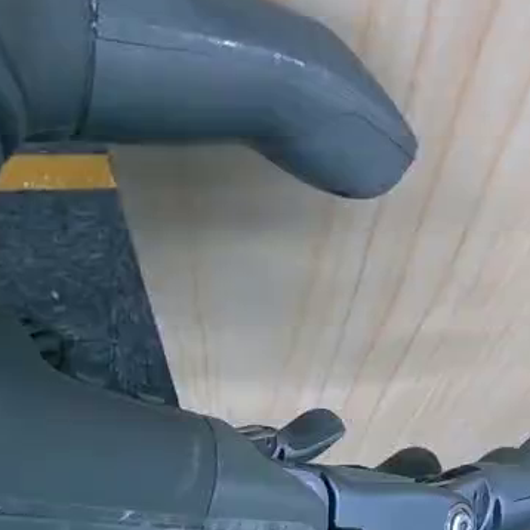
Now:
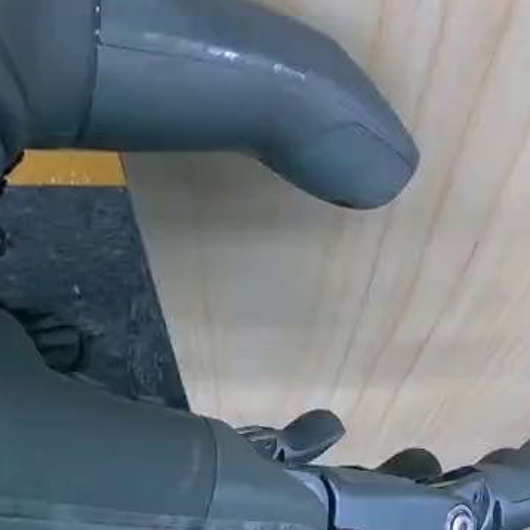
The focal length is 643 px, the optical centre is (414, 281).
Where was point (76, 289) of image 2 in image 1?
[54, 294]
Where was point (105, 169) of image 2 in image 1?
[81, 173]
